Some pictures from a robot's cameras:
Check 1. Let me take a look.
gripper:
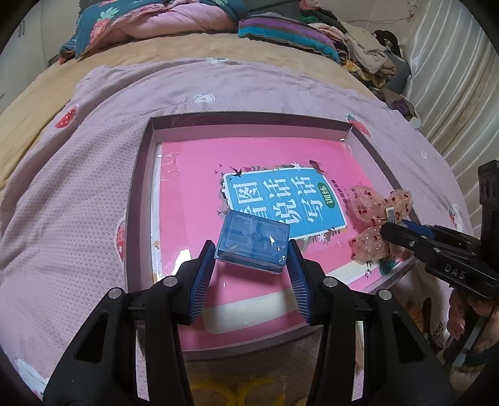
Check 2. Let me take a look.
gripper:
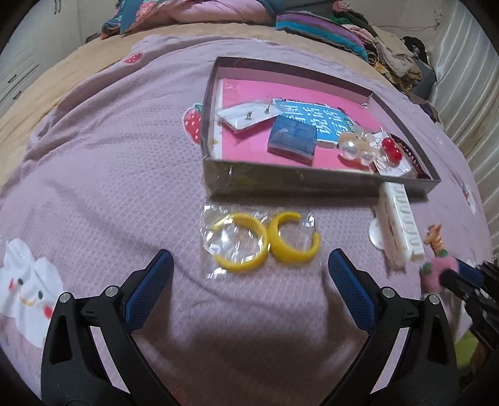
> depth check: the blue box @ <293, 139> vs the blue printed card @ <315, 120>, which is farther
blue printed card
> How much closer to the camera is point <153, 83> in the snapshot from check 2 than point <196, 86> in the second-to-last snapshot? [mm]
79
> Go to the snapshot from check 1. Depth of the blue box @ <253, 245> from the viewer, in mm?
107
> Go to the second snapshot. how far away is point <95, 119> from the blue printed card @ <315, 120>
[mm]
284
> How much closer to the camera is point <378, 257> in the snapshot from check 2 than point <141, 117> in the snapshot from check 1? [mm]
84
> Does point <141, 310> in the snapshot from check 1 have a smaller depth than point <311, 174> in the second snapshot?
Yes.
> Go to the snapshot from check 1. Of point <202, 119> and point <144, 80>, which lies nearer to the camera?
point <202, 119>
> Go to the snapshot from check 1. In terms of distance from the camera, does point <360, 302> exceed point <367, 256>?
No.
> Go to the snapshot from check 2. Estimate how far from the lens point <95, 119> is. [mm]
171
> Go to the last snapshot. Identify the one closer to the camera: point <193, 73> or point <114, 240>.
point <114, 240>
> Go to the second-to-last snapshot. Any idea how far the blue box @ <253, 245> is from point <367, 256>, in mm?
130
